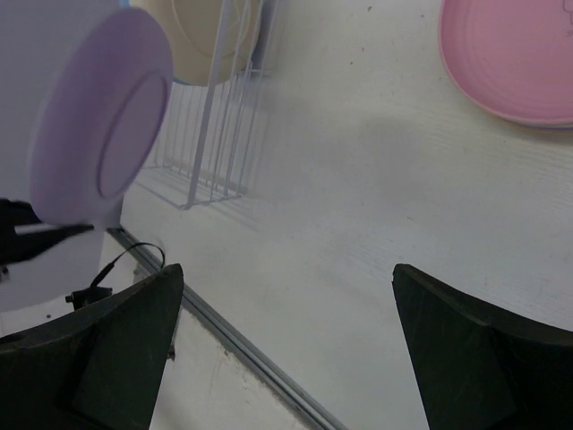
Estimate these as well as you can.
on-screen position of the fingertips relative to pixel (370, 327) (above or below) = above
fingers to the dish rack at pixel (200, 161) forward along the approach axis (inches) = 11
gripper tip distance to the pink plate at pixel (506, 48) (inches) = 11
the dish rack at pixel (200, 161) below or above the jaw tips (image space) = above
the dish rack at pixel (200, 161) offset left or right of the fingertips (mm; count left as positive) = +118
